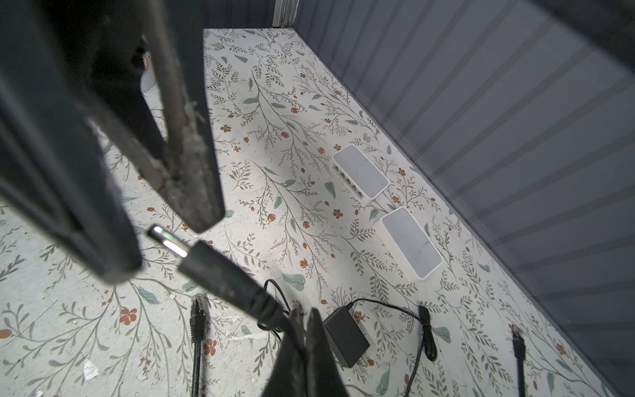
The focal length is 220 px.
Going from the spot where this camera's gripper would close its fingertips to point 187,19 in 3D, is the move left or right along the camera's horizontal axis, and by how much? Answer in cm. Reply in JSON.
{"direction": "left", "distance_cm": 2.9}

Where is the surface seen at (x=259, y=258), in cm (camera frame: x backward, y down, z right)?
(-29.7, 8.1, -6.1)

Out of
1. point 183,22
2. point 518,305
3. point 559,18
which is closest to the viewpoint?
point 183,22

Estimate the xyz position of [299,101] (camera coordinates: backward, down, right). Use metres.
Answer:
(-0.486, -0.187, -0.015)

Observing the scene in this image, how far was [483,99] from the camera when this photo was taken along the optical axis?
0.390 m

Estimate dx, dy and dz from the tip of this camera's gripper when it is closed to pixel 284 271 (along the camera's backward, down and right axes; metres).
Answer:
(-0.203, 0.047, -0.027)

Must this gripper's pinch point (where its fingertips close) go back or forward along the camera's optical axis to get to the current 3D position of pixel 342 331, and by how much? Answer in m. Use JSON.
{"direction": "forward", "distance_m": 0.163}

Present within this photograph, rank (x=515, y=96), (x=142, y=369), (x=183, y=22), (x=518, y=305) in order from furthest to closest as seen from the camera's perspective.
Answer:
(x=518, y=305)
(x=515, y=96)
(x=142, y=369)
(x=183, y=22)

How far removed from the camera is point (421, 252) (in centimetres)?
35.3

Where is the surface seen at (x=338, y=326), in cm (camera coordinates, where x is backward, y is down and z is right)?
(-26.0, 14.5, 3.8)

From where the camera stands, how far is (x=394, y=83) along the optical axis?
0.507 meters

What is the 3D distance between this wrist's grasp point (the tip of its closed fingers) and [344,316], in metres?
0.199

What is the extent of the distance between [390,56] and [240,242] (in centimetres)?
48.1

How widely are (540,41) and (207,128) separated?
0.482 metres

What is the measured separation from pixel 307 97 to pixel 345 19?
0.225 meters

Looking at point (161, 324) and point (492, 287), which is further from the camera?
point (492, 287)

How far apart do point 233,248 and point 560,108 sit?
0.502 metres

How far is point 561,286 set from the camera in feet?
1.288

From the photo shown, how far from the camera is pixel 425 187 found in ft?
1.540

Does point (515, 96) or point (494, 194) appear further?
point (494, 194)

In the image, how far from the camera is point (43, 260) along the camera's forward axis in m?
0.230

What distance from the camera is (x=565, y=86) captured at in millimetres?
315

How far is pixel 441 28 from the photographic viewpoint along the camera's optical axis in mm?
404

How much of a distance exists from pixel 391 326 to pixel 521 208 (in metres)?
0.321

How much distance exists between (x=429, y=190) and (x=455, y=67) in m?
0.220

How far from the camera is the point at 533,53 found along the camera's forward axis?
0.327 metres

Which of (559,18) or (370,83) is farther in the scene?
(370,83)
